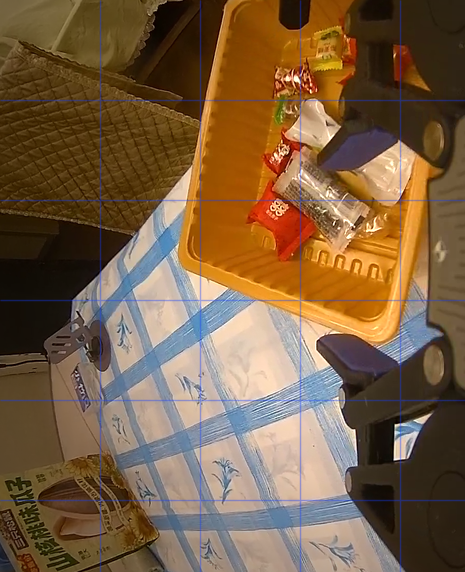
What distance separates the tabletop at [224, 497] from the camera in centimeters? 42.0 centimetres.
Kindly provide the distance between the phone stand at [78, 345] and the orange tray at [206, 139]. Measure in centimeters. 39.6 centimetres.
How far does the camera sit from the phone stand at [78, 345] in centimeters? 56.6 centimetres.
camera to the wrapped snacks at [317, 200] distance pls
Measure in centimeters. 29.8 centimetres.
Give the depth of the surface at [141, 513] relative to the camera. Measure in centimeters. 56.0 centimetres.
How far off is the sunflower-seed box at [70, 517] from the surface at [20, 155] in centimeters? 73.9 centimetres.
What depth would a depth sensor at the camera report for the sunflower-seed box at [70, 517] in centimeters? 48.9 centimetres.
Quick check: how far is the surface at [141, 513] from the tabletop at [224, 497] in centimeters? 24.1 centimetres.
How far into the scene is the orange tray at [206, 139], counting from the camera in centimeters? 32.8 centimetres.
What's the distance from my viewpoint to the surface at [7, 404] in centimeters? 108.3 centimetres.
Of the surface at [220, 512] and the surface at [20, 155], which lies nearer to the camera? The surface at [220, 512].
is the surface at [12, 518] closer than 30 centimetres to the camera No.
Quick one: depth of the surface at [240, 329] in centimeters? 39.6 centimetres.
